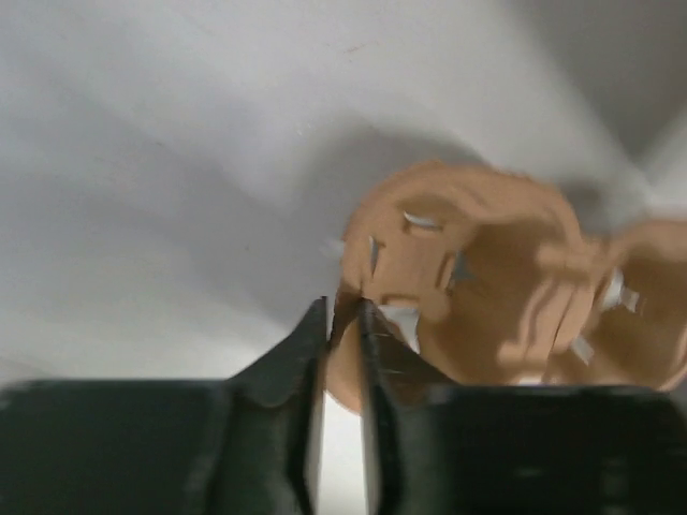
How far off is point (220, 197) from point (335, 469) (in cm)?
16.5

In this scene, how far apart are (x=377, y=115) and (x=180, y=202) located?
8.2cm

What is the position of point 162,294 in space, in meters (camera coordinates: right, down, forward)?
(-0.072, 0.014, 0.165)

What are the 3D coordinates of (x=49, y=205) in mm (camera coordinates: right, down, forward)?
(-100, -18, 141)

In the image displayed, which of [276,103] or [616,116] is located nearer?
[276,103]

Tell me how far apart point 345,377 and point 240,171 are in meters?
0.085

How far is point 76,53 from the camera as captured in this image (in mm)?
128

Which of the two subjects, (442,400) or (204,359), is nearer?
(442,400)

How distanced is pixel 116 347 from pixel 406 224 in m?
0.125

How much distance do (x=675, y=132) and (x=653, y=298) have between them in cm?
9.4

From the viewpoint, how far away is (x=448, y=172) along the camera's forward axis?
0.464 ft

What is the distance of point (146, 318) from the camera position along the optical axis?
6.57 inches

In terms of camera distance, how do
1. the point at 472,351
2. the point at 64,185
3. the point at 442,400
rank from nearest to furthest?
the point at 442,400
the point at 64,185
the point at 472,351

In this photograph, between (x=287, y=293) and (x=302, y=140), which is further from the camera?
(x=287, y=293)

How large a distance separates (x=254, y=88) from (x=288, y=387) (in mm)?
112

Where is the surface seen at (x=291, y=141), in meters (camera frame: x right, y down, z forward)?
(-0.020, -0.044, 0.157)

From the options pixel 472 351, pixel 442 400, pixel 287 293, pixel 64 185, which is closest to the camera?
pixel 442 400

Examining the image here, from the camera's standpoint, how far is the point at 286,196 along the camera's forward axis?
0.165 meters

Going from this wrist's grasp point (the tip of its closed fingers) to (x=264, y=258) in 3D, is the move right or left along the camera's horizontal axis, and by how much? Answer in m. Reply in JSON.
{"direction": "left", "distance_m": 0.031}

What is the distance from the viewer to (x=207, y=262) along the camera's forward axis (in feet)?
0.543

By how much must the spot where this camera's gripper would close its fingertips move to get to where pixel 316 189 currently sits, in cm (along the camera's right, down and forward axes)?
(-0.9, -4.5, 1.8)

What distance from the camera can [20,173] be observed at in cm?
13.5

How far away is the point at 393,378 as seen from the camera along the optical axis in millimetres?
80

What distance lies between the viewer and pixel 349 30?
14.8 centimetres

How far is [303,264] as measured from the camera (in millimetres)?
178

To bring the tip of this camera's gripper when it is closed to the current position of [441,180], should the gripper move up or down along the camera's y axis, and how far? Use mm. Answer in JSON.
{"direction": "up", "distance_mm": 44}

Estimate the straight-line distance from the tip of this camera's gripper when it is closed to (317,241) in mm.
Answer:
38
